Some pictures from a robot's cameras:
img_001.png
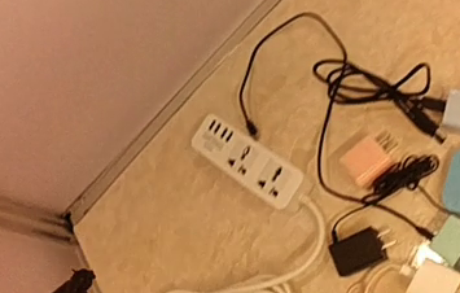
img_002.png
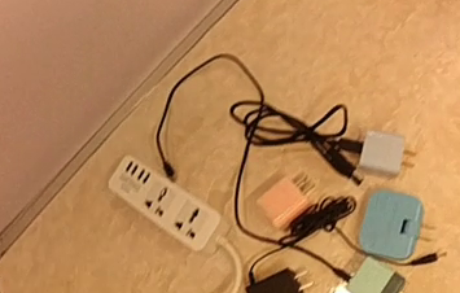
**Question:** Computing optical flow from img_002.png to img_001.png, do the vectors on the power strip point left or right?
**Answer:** Right.

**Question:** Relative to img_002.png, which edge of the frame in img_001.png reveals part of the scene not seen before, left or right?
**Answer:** Left.

